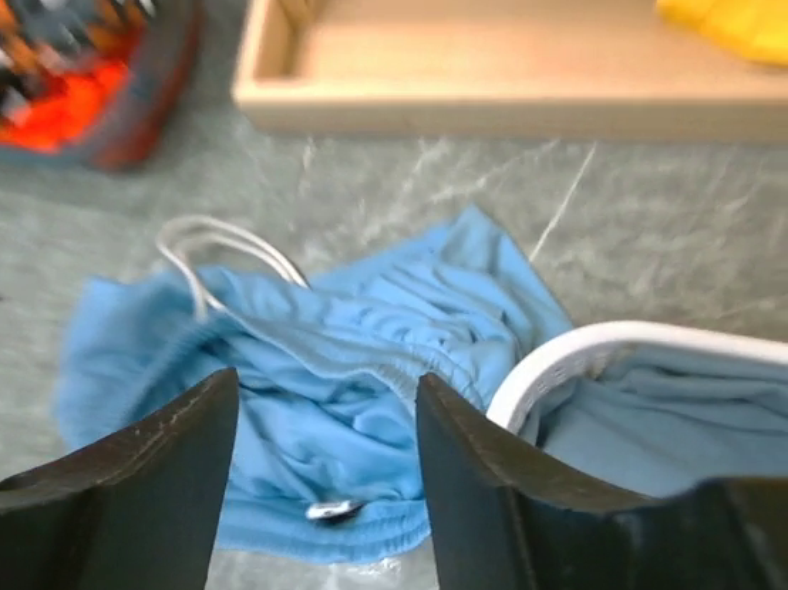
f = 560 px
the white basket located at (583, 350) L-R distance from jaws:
0.126 m to the right
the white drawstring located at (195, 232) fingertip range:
0.347 m
